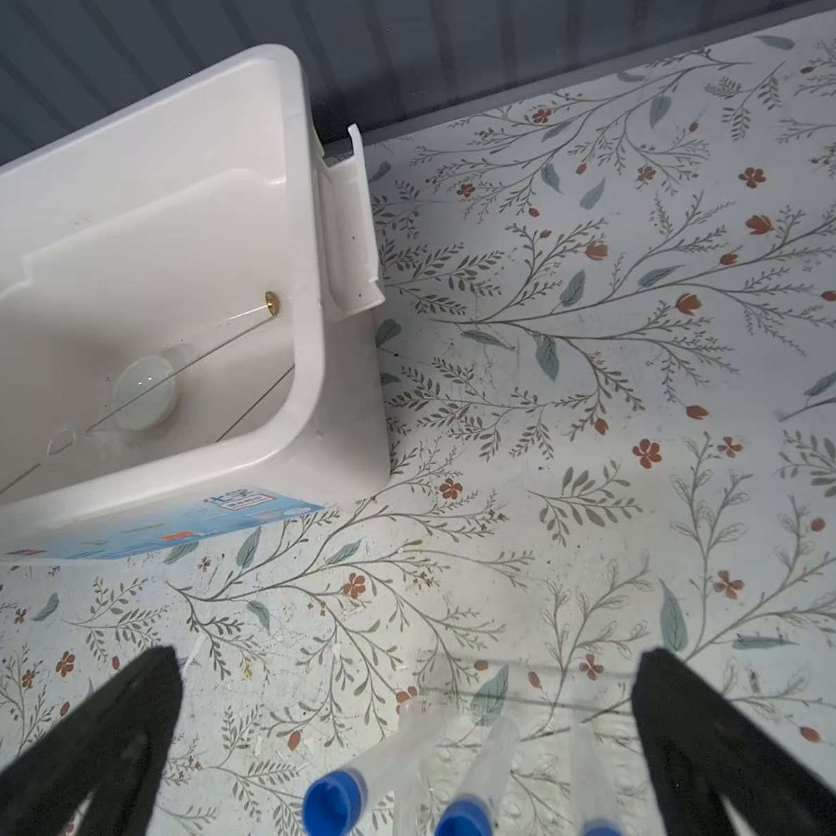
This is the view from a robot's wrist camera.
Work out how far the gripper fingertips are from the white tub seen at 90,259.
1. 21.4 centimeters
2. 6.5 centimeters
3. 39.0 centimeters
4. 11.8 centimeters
3. 39.0 centimeters
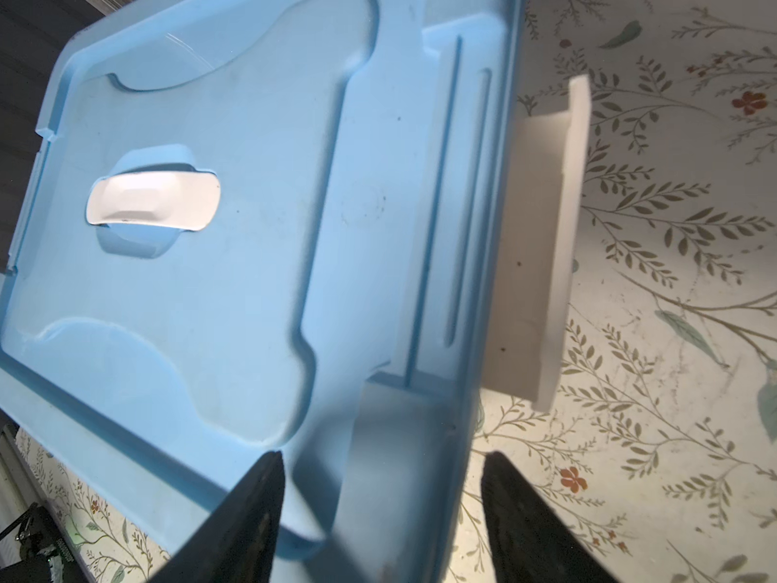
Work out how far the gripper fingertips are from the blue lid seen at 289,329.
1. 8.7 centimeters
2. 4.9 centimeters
2. 4.9 centimeters
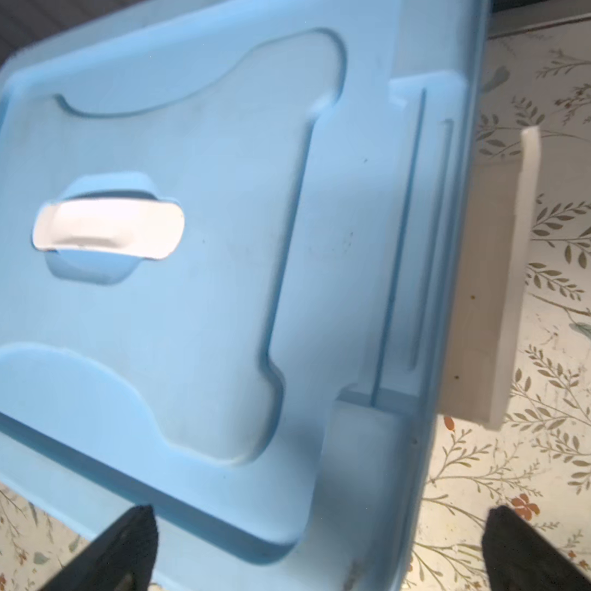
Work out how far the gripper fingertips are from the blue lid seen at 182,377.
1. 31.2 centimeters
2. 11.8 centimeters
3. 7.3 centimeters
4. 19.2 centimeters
3. 7.3 centimeters
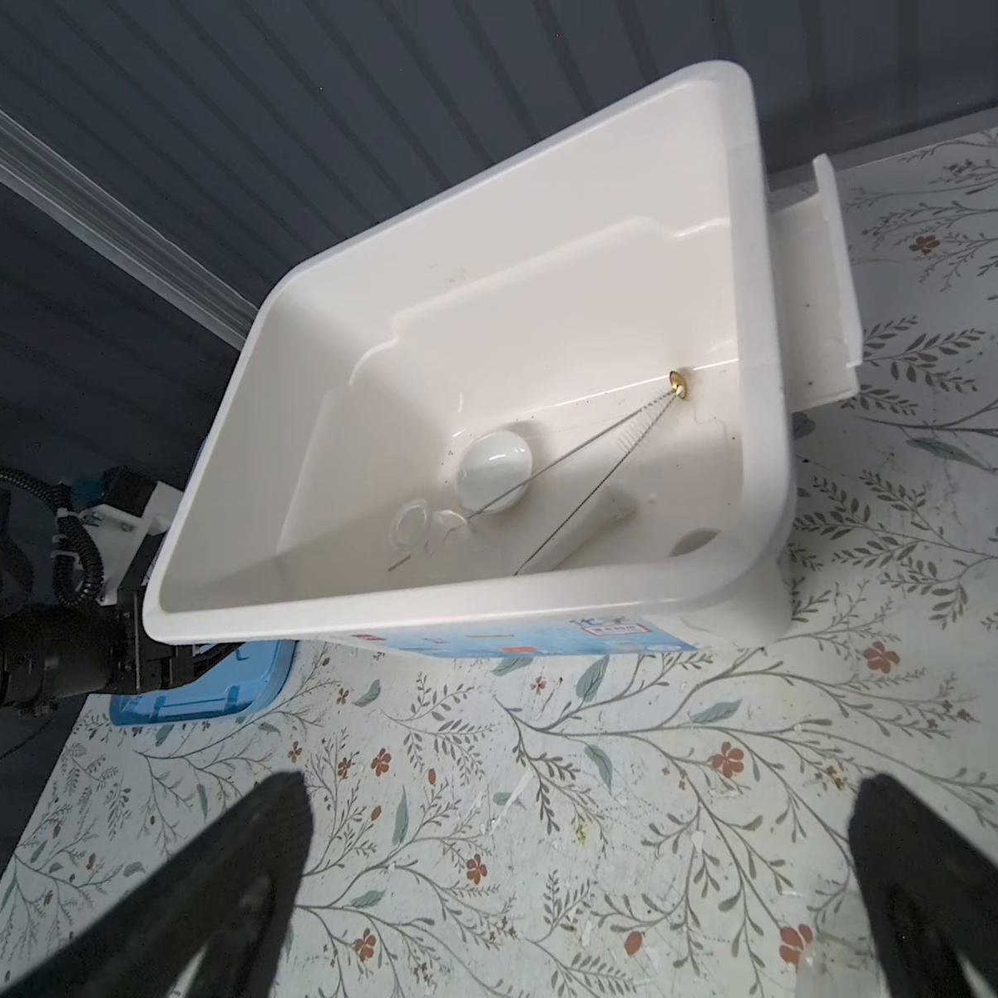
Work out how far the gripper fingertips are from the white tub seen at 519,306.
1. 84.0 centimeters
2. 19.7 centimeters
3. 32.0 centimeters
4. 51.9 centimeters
3. 32.0 centimeters
